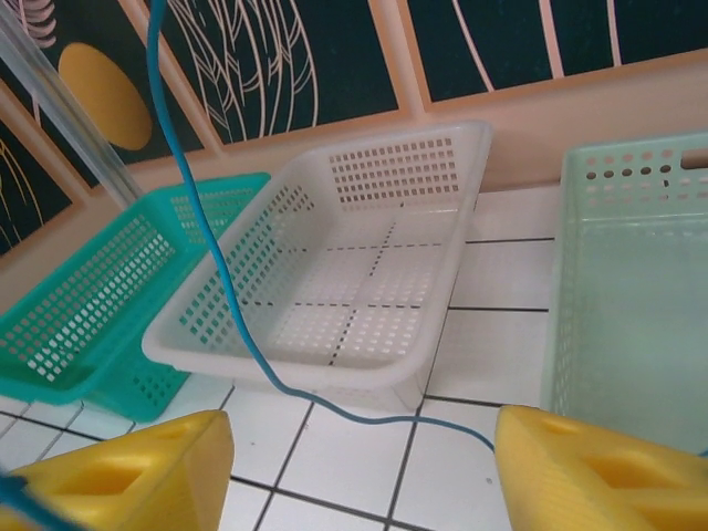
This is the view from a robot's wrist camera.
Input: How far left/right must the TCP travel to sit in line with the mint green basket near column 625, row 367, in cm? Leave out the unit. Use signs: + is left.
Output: -19.9
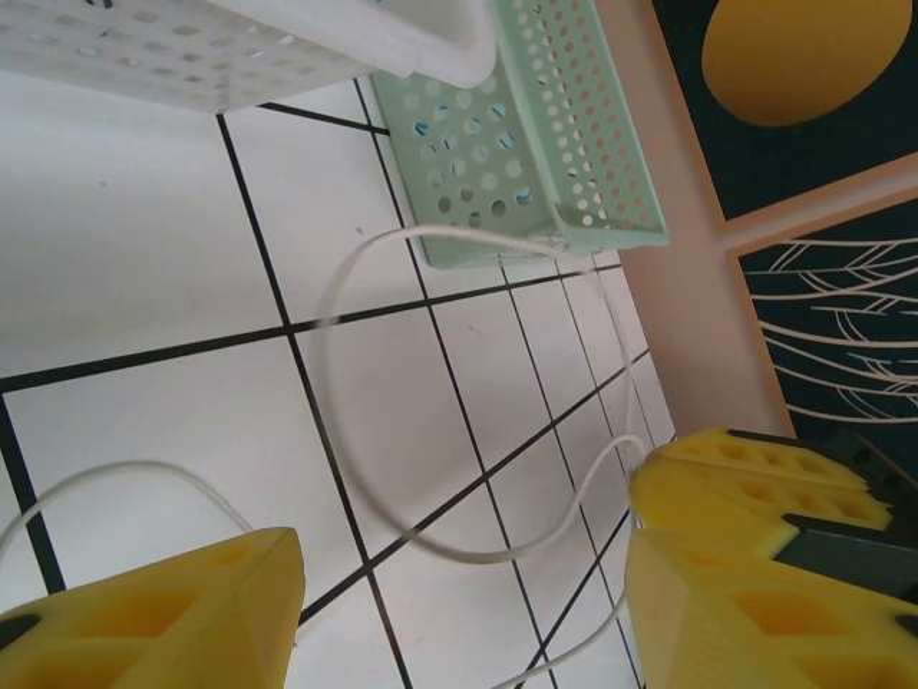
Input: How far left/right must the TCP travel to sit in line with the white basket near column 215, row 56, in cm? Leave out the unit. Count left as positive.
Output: +7.2
